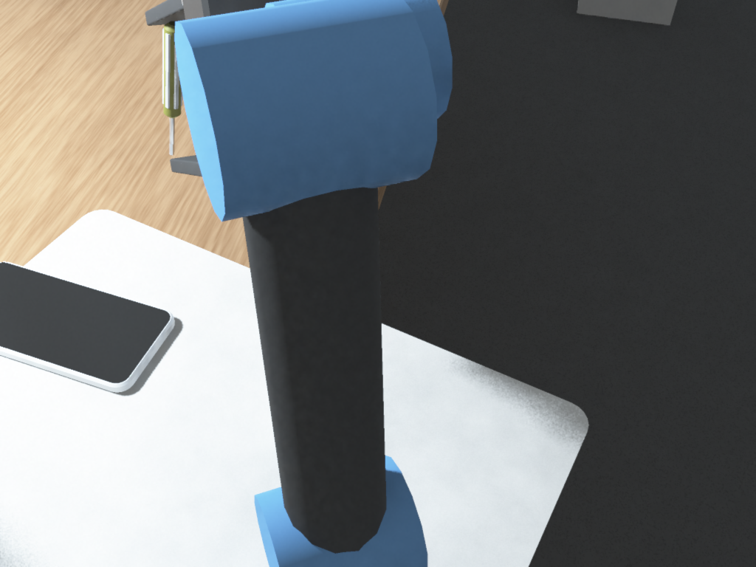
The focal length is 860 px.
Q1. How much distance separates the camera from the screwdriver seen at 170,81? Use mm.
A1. approx. 573 millimetres

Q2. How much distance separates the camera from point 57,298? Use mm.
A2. approx. 596 millimetres

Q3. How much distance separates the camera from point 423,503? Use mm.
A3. approx. 503 millimetres

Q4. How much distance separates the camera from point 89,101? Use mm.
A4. approx. 778 millimetres

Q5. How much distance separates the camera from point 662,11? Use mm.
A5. approx. 2203 millimetres

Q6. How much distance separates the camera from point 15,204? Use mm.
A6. approx. 677 millimetres

